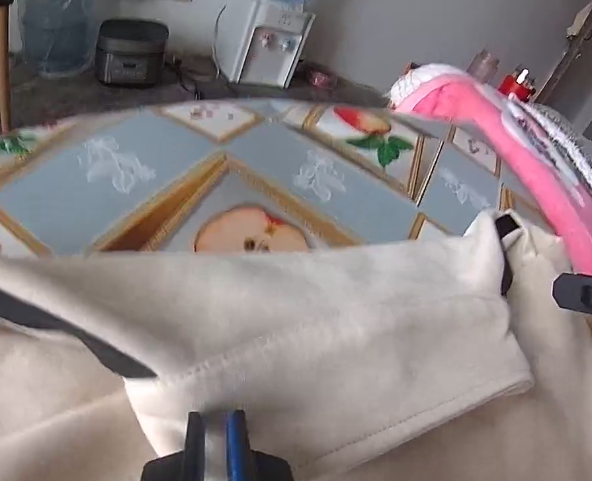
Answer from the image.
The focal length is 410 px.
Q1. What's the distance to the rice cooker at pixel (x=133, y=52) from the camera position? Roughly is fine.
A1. 46 inches

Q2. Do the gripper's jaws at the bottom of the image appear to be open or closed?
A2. Slightly open

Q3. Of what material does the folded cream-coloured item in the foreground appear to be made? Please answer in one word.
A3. Fabric

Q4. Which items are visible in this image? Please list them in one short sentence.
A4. The image shows a cream garment with dark trim, a table with a fruit-patterned cover, a pink item, a water dispenser, a dark appliance resembling a rice cooker, and a large water bottle.

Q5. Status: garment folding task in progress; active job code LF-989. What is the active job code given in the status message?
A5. The active job code is LF-989.

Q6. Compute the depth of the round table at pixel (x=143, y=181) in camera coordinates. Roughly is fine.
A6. 9 inches

